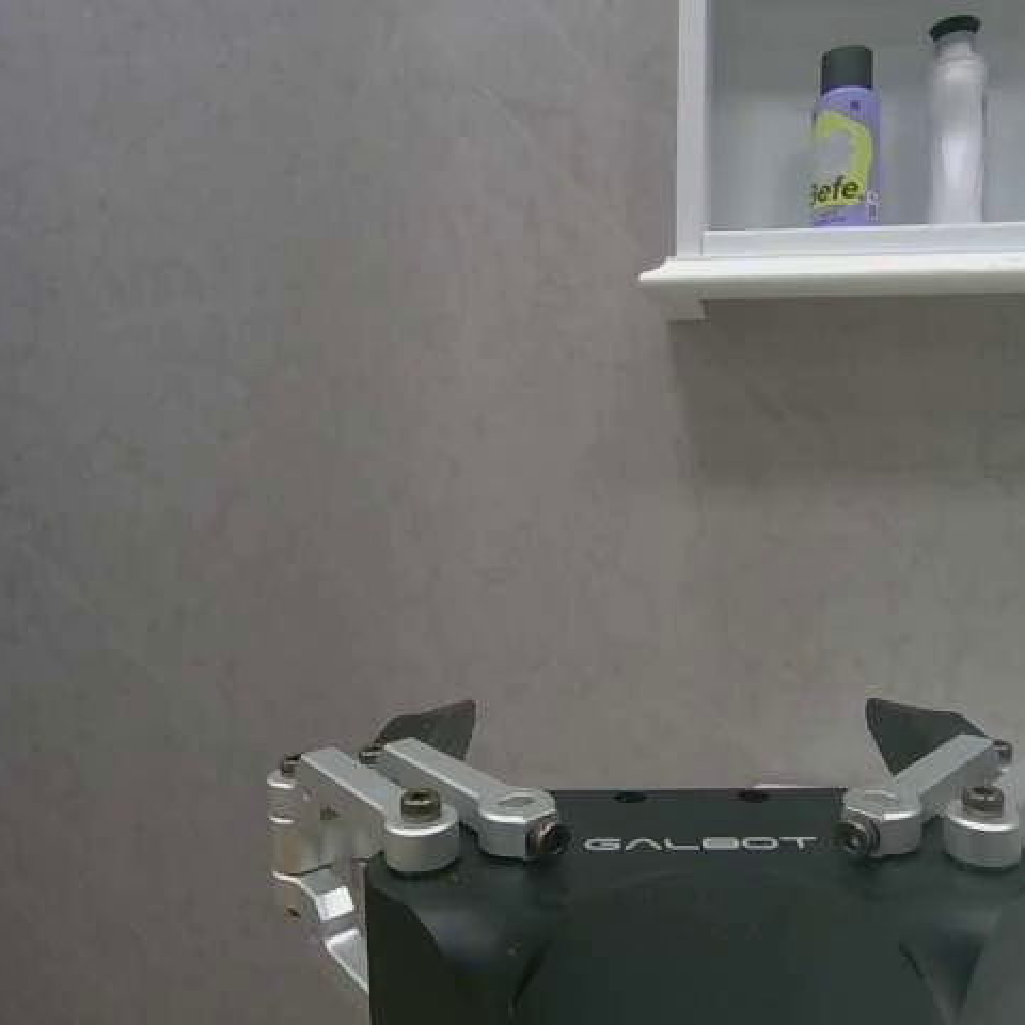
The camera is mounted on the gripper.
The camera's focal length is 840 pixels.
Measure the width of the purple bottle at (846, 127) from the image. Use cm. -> 4.2 centimetres
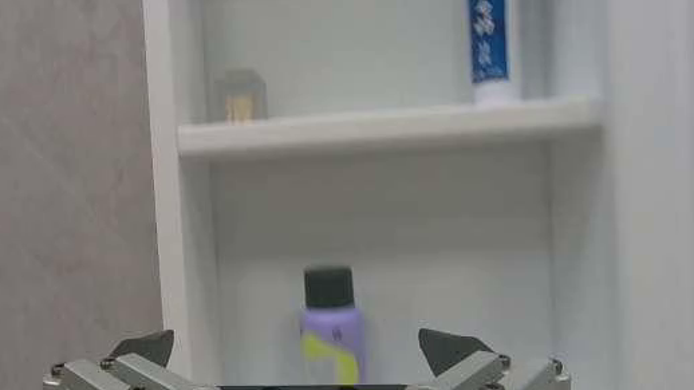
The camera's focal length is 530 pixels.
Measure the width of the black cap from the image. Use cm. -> 3.2 centimetres
